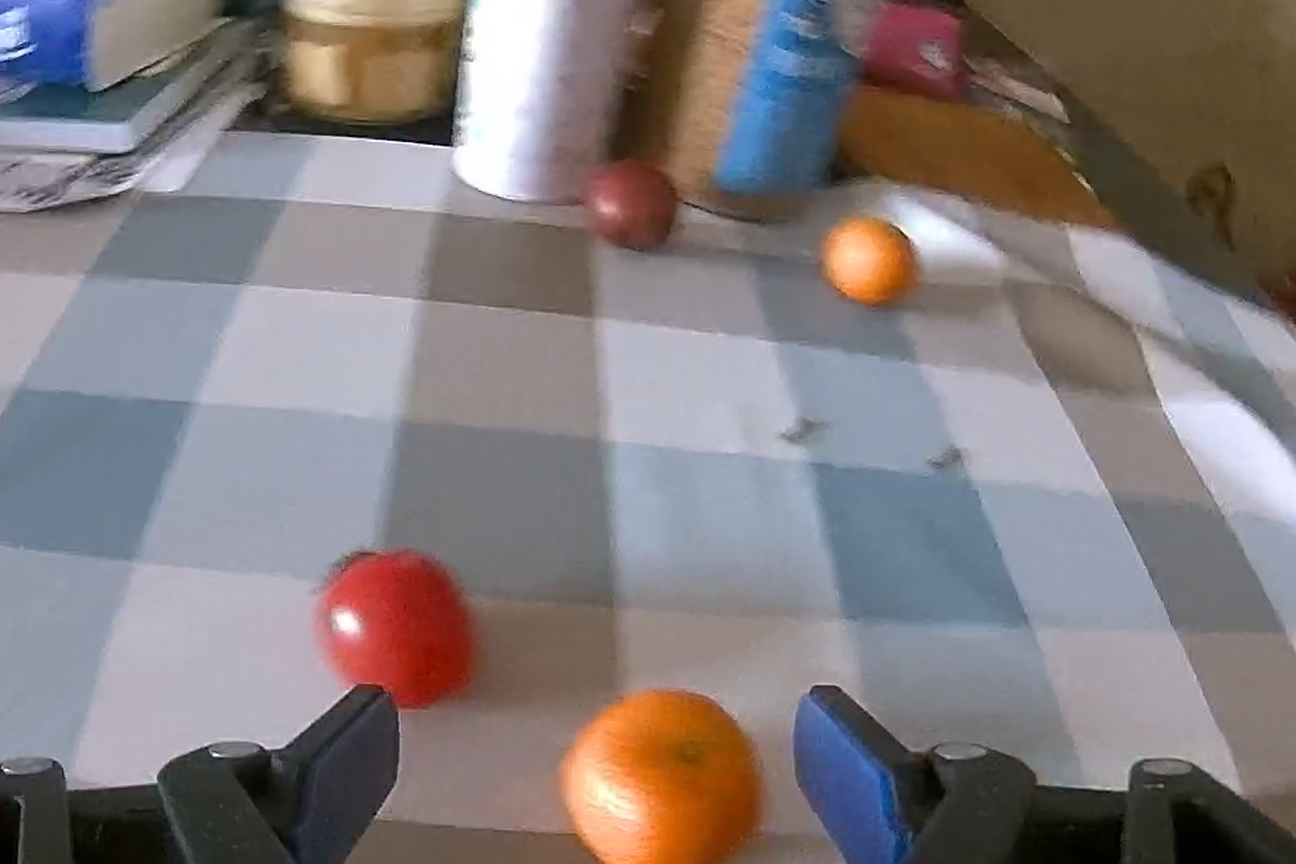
Width of the dark red fruit at (631, 203) greater than 0.05 m? Return a boolean.
false
If I drew a straight line from the checked tablecloth at (114, 470) to the yellow-lidded jar at (375, 13), how long would it be in m? No need to be exact.
0.25 m
Of the two, the small orange at (870, 260) and the large orange at (663, 783), which is closest to the camera?
the large orange
Measure the dark red fruit at (631, 203) to the small orange at (870, 260), straight line. In m, please. No need to be exact.
0.10 m
Which of these is closer to the viewer: the yellow-lidded jar at (375, 13) or the red tomato at (396, 628)?
the red tomato
Work out how far the dark red fruit at (631, 203) is from the camera's viewpoint. In m, please. No need to be exact.
0.36 m
Do you know how wide the large orange at (663, 783) is in m? No need to be exact.
0.04 m
